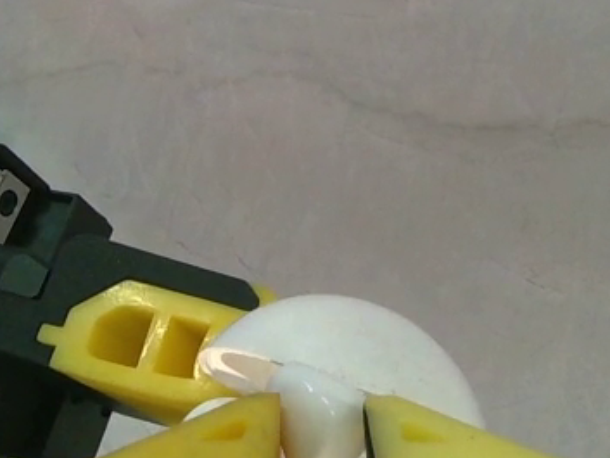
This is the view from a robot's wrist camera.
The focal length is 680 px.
checking depth order, point [425, 303] or point [351, 6] nearer the camera?
Point [425, 303].
checking depth order, point [597, 372] or point [128, 6] nearer the camera?
Point [597, 372].
checking depth order, point [294, 239] or point [142, 177] nearer the camera?
Point [294, 239].
Depth to point [564, 429], please. A rough figure will do.
274 millimetres.
How far apart, point to point, are point [351, 6] and point [294, 239]? A rough figure will do.
145 millimetres.
